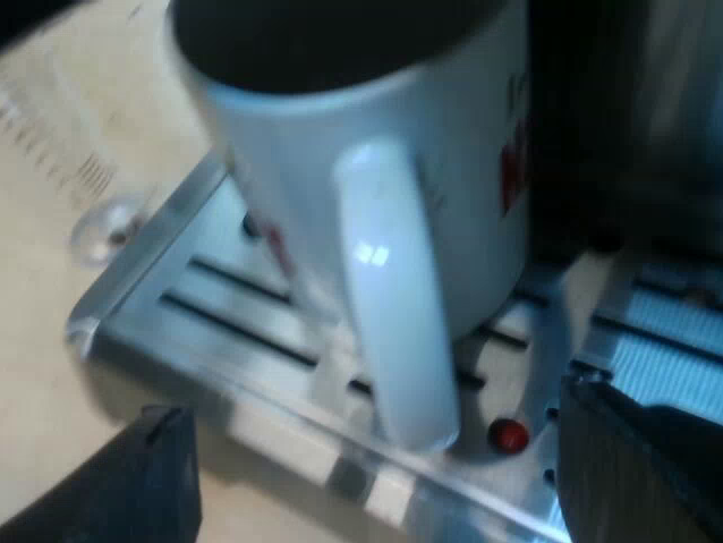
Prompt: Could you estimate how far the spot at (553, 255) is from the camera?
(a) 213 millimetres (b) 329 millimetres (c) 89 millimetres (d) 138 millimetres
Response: a

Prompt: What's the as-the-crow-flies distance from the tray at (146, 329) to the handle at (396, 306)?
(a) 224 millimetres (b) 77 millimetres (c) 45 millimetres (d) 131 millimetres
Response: d

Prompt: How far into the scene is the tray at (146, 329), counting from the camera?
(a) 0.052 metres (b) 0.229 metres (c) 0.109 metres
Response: b

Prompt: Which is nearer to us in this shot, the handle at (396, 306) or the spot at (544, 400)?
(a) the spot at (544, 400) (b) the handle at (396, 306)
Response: b

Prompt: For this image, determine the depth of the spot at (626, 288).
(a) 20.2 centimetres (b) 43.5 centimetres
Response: a

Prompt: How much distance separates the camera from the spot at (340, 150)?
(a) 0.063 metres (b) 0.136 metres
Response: b

